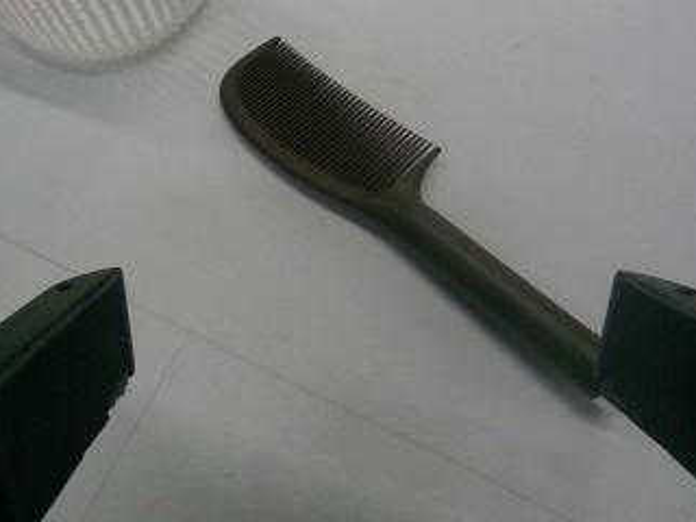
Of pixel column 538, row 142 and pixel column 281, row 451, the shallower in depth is pixel column 281, row 451.
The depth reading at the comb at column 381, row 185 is 200 millimeters.
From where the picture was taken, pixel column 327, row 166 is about 204 millimeters away.
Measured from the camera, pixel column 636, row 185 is 206 millimeters away.
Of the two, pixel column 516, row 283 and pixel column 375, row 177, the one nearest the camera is pixel column 516, row 283.
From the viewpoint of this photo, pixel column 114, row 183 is 211 millimeters away.
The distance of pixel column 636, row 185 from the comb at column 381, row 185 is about 107 millimeters.
